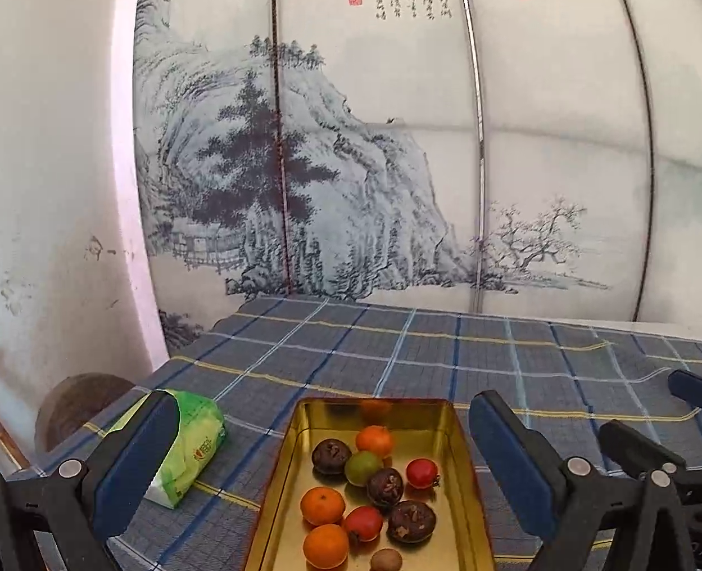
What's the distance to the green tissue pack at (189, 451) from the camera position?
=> The camera is 29 cm from the green tissue pack at (189, 451).
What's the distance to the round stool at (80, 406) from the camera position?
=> The camera is 72 cm from the round stool at (80, 406).
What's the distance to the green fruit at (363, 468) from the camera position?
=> The camera is 29 cm from the green fruit at (363, 468).
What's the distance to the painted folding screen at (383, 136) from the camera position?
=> The camera is 77 cm from the painted folding screen at (383, 136).
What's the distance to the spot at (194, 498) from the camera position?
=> The camera is 27 cm from the spot at (194, 498).
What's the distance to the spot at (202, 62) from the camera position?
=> The camera is 75 cm from the spot at (202, 62).
